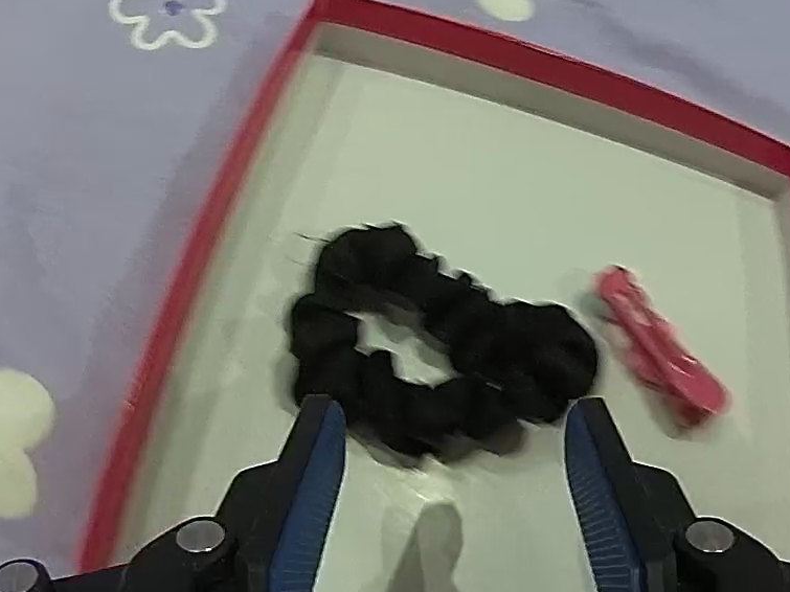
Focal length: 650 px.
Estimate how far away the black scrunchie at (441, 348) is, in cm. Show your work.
Physical size ≈ 5.2 cm
Opposite edges: (390, 452), (476, 280)
Size in pixels = √((476 − 390)² + (452 − 280)²) = 192 px
Depth = focal length × physical size ÷ size in pixels = 650 × 5.2 ÷ 192 = 17.6 cm
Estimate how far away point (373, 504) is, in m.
0.158
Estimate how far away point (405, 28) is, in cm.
22.0
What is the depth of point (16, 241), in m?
0.153
